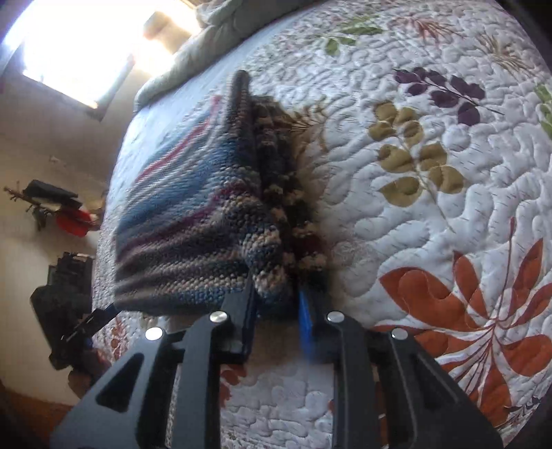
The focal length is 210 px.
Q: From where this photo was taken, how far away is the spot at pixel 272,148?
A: 15.0 cm
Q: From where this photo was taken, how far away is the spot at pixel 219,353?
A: 6.5 cm
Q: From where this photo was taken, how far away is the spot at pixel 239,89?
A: 16.1 cm
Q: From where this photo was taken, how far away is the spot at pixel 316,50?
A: 21.2 cm
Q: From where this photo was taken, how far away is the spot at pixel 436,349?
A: 7.7 cm
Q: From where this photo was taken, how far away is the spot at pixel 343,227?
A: 13.6 cm
